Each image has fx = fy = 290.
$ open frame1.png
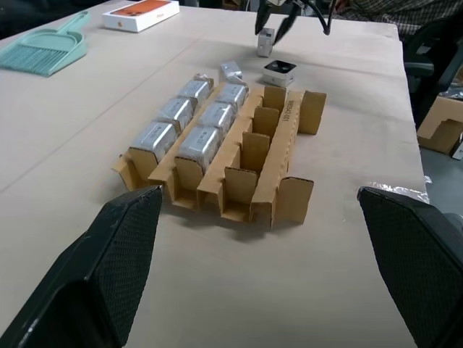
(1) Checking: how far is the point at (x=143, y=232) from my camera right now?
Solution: About 8.2 cm
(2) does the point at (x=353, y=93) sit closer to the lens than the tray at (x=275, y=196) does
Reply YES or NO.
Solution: NO
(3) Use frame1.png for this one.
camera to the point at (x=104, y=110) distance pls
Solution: About 38.2 cm
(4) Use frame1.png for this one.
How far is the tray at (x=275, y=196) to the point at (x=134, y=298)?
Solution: About 15.5 cm
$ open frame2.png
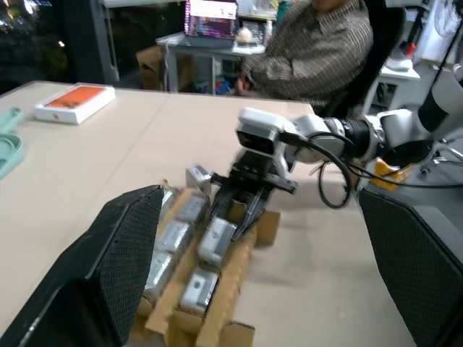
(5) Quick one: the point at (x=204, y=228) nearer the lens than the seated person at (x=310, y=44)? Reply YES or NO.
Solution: YES
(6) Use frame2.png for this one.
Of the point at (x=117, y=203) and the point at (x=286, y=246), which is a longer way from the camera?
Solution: The point at (x=286, y=246)
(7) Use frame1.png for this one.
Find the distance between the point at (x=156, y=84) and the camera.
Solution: About 43.2 cm
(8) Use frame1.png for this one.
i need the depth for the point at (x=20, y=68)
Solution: About 48.9 cm
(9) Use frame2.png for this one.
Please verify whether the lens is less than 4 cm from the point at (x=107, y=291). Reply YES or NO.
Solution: NO
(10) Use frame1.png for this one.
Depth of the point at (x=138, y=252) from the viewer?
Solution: About 7.7 cm
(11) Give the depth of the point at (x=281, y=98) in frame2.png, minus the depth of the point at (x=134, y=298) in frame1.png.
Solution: 89.9 cm
